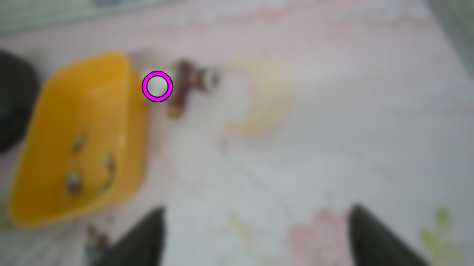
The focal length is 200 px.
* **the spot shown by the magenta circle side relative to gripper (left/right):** Left
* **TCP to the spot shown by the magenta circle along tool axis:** 25 centimetres
